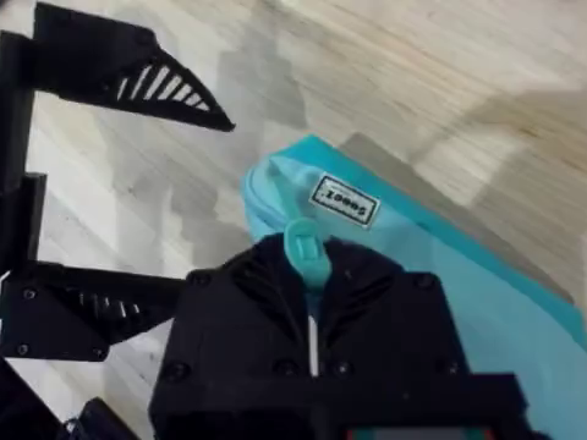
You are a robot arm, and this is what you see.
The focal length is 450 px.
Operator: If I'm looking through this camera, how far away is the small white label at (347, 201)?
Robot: 22.5 cm
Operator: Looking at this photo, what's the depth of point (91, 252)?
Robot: 46.1 cm
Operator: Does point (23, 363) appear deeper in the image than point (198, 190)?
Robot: yes
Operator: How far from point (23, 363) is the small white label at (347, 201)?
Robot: 49.0 cm
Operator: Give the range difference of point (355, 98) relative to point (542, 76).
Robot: 5.3 cm
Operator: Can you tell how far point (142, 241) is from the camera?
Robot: 42.9 cm
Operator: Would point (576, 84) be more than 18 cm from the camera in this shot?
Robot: yes
